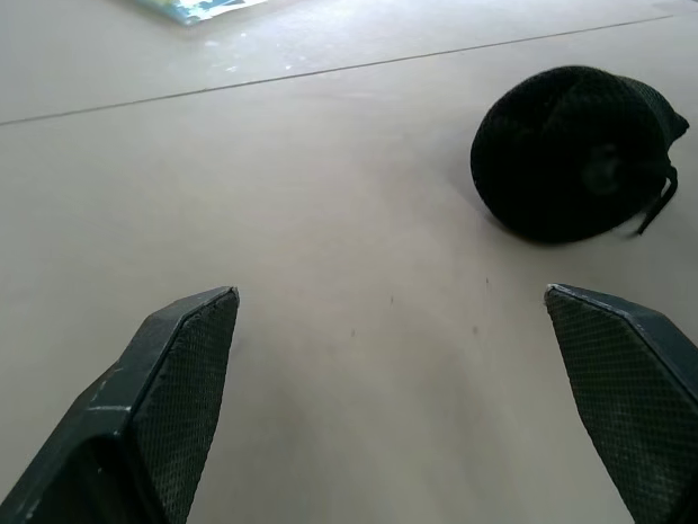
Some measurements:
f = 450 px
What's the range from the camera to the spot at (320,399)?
The depth is 13.1 centimetres.
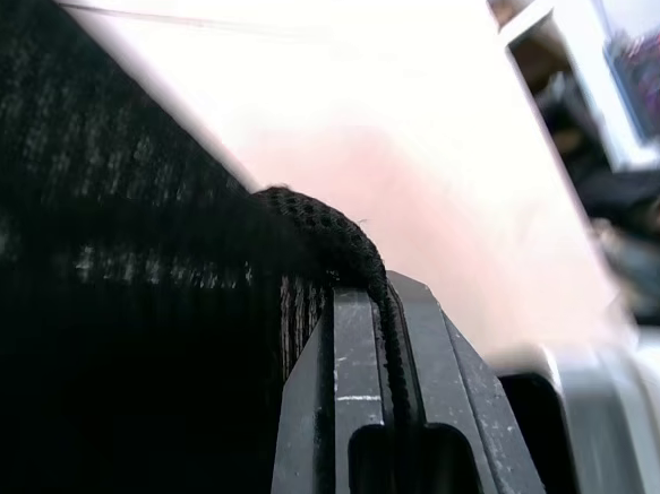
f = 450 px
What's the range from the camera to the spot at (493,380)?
The depth is 6.2 centimetres.
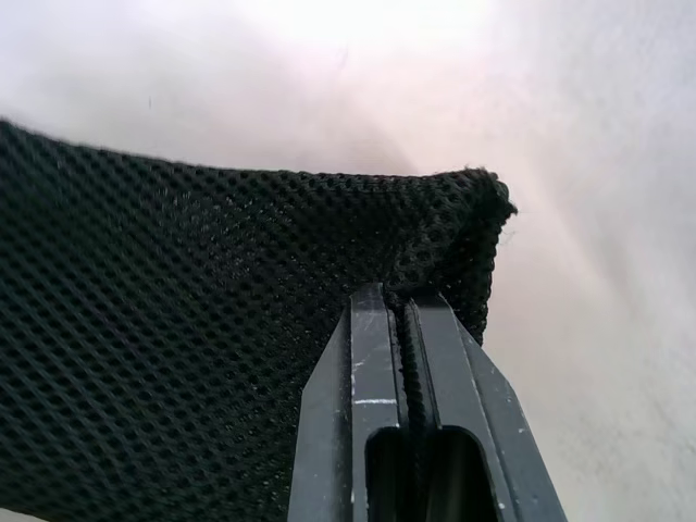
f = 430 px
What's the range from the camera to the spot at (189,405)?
The depth is 9.6 centimetres.
